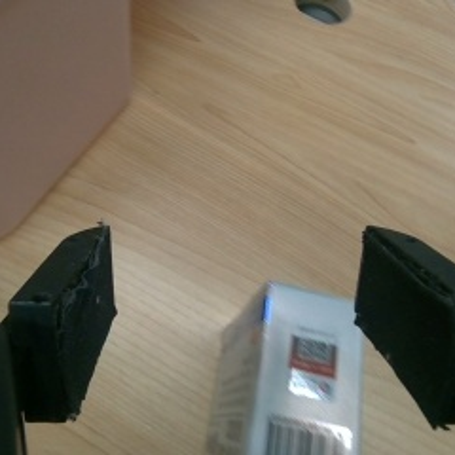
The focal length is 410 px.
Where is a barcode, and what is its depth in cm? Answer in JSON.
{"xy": [296, 436], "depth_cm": 12.5}
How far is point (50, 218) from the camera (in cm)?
24.0
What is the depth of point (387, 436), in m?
0.208
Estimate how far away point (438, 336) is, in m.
0.071
